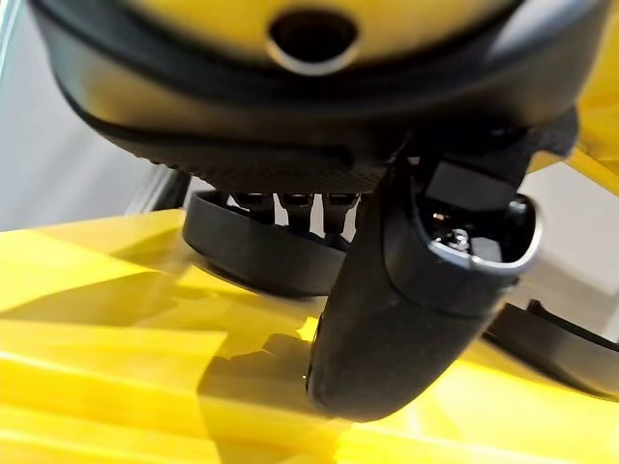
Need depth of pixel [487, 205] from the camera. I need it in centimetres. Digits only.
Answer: 6.3
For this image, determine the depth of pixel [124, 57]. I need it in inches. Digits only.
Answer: 1.8
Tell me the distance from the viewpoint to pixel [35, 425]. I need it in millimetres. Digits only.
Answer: 89
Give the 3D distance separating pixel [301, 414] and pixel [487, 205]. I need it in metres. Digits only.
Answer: 0.096
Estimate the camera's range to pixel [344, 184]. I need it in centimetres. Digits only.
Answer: 8.3
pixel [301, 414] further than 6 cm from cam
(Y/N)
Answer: Y
